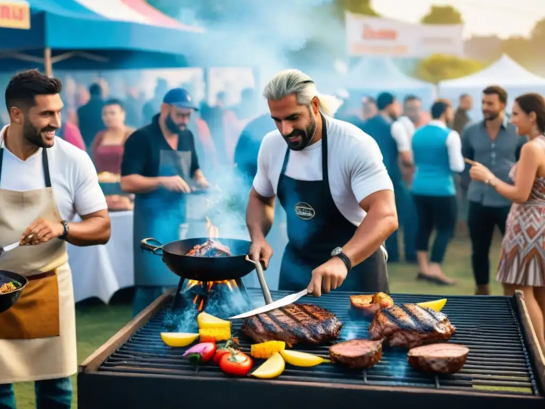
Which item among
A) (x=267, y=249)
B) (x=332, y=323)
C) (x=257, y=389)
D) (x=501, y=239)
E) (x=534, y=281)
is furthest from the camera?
(x=501, y=239)

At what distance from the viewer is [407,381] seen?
2188 millimetres

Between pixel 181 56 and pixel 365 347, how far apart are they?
20.9 ft

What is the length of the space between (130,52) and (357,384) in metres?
6.97

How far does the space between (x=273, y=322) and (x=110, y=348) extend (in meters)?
0.69

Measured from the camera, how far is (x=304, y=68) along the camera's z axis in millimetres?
15609

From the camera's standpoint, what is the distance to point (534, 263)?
468 cm

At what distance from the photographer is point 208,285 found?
2920mm

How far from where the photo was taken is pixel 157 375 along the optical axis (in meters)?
2.19

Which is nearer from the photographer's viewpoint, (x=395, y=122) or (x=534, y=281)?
(x=534, y=281)

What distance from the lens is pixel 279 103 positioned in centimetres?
285

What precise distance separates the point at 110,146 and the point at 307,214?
13.0 ft

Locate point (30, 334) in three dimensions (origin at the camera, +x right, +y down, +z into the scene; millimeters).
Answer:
(-1260, 673, 3072)

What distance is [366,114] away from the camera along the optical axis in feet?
28.5

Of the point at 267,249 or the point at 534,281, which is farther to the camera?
the point at 534,281

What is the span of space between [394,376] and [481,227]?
401cm

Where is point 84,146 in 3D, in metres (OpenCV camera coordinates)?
(-2.23, -0.69, 7.00)

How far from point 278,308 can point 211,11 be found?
766 cm

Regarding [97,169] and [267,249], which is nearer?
[267,249]

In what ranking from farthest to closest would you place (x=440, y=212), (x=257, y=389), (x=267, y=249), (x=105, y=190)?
1. (x=440, y=212)
2. (x=105, y=190)
3. (x=267, y=249)
4. (x=257, y=389)

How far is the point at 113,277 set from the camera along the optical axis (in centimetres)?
595

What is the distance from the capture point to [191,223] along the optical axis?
504 cm

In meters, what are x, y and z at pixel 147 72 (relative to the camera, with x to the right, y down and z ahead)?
(-2.30, -2.43, 10.87)
